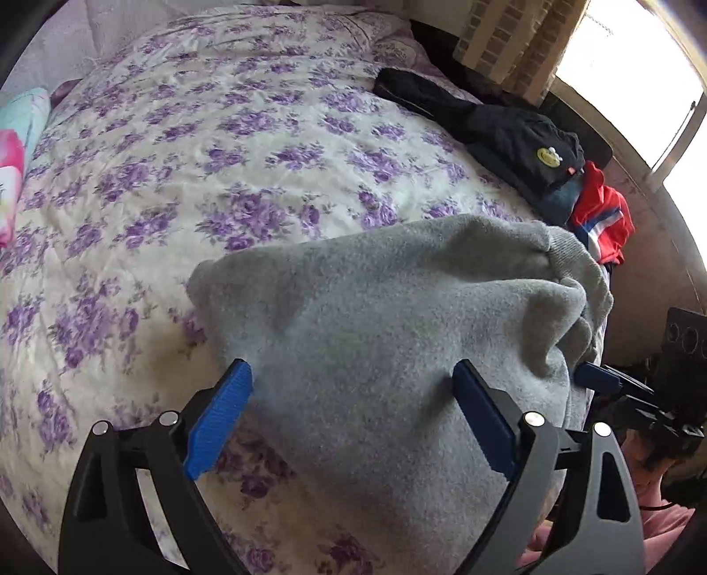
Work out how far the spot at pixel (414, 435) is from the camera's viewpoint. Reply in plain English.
That's 9.7 centimeters.
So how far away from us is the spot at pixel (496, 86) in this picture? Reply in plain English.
52.3 centimeters, roughly.
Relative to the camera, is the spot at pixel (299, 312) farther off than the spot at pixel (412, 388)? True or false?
true
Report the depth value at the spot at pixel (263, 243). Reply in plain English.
Maybe 19.7 centimeters.
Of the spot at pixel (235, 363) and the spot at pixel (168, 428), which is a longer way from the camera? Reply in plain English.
I think the spot at pixel (235, 363).
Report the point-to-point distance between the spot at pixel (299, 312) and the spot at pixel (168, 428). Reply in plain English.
Looks like 7.9 centimeters.
